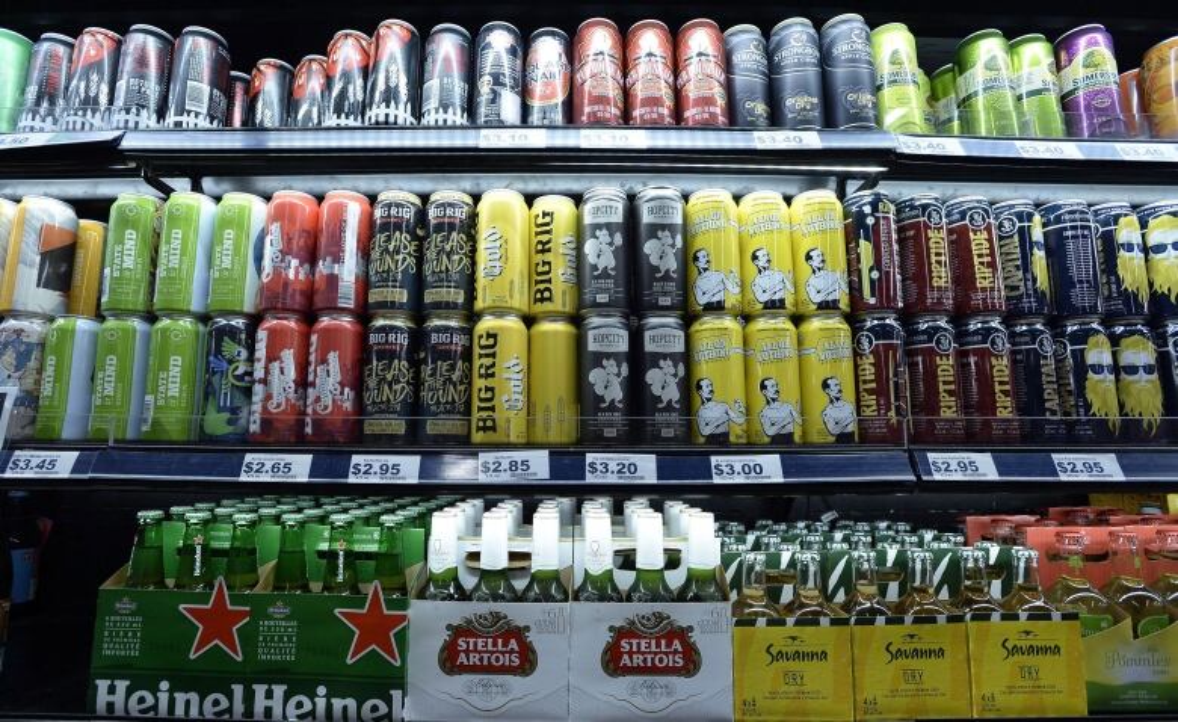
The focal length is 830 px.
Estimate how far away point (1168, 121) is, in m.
1.22
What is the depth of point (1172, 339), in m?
1.12
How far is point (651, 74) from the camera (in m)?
1.18
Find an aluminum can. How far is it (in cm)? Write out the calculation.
Position in the image: (499, 381)
Edge pixels: (499, 444), (500, 313)
Size in pixels = √((500 − 499)² + (444 − 313)²) = 131 px
Real size ≈ 16.6 cm
Distance from the camera = focal length × real size ÷ size in pixels = 830 × 16.6 ÷ 131 = 105.2 cm
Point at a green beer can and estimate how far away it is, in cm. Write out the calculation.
Position in the image: (174, 379)
Edge pixels: (168, 440), (180, 314)
Size in pixels = √((180 − 168)² + (440 − 314)²) = 127 px
Real size ≈ 16.2 cm
Distance from the camera = focal length × real size ÷ size in pixels = 830 × 16.2 ÷ 127 = 105.9 cm
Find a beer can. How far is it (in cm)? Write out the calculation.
Position in the image: (280, 379)
Edge pixels: (274, 443), (284, 313)
Size in pixels = √((284 − 274)² + (443 − 313)²) = 130 px
Real size ≈ 16.7 cm
Distance from the camera = focal length × real size ÷ size in pixels = 830 × 16.7 ÷ 130 = 106.6 cm
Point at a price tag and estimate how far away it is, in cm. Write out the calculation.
Position in the image: (621, 467)
Edge pixels: (585, 467), (657, 467)
Size in pixels = 657 − 585 = 72 px
Real size ≈ 8.7 cm
Distance from the camera = focal length × real size ÷ size in pixels = 830 × 8.7 ÷ 72 = 100.3 cm
